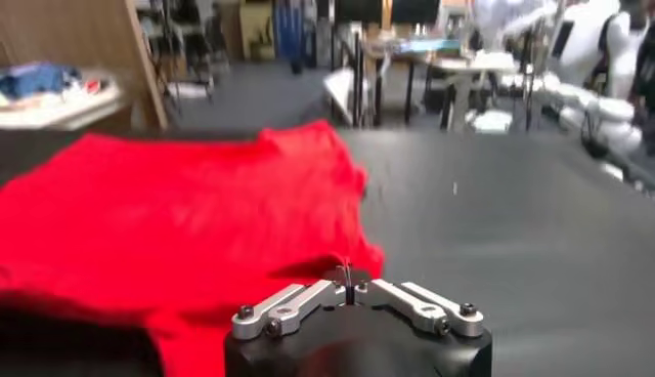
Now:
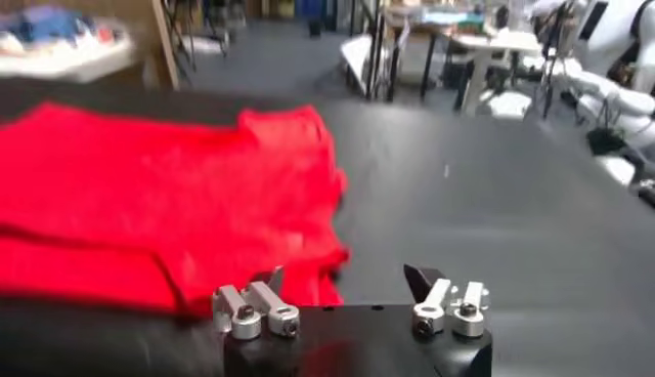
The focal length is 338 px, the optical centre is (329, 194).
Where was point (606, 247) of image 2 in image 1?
out of view
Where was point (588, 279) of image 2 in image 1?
out of view
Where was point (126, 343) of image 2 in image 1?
out of view
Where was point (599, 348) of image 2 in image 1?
out of view
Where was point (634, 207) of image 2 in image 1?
out of view
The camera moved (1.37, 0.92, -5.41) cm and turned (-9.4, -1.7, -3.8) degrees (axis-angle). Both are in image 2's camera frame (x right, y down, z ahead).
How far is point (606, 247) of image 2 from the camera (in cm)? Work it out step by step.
Same point in image 1: out of view, so can't triangulate
Depth by eye ≈ 38.2 cm
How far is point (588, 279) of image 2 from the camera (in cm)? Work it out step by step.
Same point in image 1: out of view, so can't triangulate
Depth by eye ≈ 34.2 cm
